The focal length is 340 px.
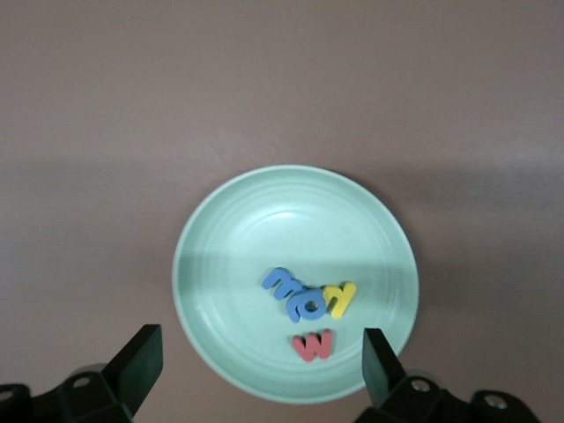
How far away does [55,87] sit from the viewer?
31.4cm

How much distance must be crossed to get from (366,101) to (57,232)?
31.3cm

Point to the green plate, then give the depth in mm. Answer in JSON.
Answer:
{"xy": [220, 230], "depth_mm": 297}

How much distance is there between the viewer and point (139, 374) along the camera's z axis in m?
0.127

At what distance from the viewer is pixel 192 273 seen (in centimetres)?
29.7

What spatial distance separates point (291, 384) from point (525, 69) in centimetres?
31.6

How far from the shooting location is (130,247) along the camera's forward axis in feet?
1.056

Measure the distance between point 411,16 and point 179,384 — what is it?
386mm

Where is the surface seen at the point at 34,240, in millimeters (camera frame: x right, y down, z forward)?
(-248, 25, 336)

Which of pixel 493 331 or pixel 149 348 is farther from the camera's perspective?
pixel 493 331

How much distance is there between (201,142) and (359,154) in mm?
137

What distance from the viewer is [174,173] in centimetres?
30.7

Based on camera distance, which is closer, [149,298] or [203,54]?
[203,54]

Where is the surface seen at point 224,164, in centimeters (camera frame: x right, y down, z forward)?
(-5.3, -4.5, 30.0)

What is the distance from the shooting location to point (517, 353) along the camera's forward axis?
283 millimetres

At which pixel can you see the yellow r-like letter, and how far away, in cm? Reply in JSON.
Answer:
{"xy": [339, 299], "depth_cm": 28.8}

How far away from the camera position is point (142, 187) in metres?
0.313

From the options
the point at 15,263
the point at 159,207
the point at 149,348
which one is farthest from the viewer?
the point at 15,263

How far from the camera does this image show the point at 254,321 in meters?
0.308
